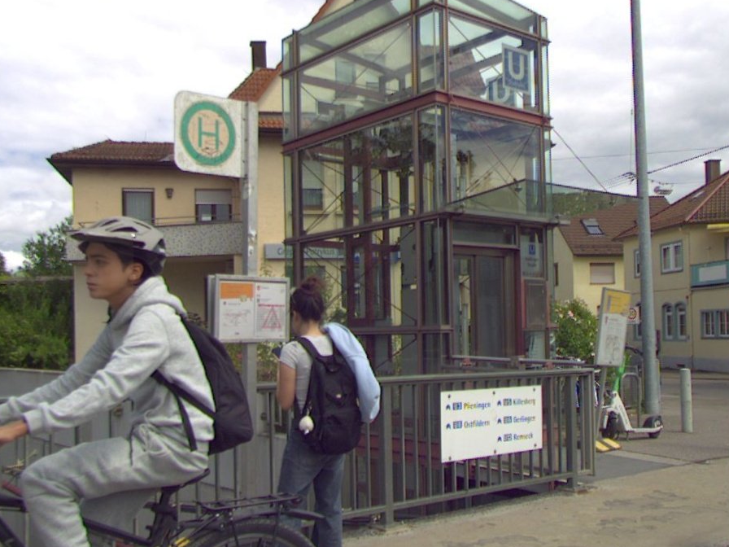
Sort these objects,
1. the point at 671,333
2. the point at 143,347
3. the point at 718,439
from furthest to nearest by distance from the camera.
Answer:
the point at 671,333 > the point at 718,439 > the point at 143,347

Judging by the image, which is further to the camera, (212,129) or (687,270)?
(687,270)

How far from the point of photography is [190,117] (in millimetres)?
4195

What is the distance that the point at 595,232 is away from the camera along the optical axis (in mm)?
53622

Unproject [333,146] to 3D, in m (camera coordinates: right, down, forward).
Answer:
(-0.42, -1.67, 11.22)

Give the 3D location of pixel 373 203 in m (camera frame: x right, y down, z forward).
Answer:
(0.10, -0.78, 9.48)

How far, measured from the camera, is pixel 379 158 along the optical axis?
9.83 meters

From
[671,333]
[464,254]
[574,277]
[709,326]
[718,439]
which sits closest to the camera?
[464,254]

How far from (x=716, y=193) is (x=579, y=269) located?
12.7 metres

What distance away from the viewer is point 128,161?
25959 mm

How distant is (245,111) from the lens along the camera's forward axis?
4.41 metres

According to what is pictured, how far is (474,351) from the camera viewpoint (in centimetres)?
819

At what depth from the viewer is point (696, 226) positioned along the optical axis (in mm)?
39467

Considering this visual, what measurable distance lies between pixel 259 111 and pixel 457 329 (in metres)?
6.44

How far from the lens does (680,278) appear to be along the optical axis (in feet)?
133

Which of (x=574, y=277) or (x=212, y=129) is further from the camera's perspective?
(x=574, y=277)

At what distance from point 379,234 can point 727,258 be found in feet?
104

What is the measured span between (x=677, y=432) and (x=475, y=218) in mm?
4190

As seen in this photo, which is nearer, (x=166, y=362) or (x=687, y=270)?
(x=166, y=362)

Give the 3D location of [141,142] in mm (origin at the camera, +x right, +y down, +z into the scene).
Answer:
(-8076, -4558, 29347)

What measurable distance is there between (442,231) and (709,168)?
132 feet

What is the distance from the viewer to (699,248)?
3937cm

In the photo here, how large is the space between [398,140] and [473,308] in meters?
2.81
